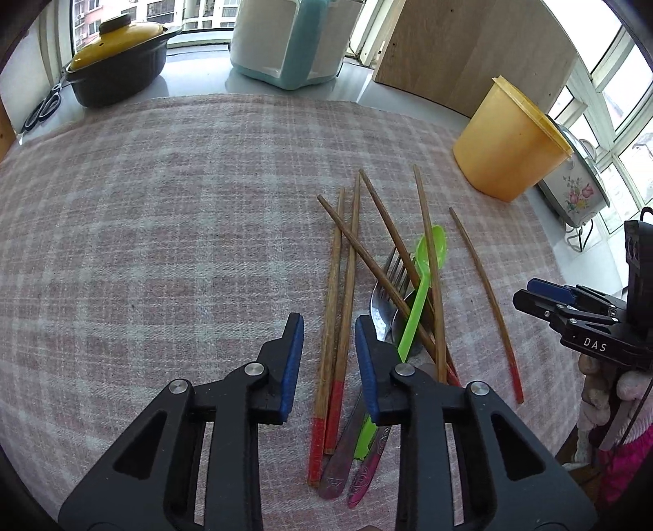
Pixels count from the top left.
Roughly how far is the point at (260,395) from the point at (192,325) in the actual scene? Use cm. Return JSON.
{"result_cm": 9.0}
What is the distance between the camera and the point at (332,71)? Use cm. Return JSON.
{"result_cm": 28.8}
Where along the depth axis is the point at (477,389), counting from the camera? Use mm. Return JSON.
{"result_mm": 60}
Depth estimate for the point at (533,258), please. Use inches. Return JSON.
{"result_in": 10.7}
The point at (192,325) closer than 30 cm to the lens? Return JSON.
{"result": true}
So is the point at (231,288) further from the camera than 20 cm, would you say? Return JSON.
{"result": false}
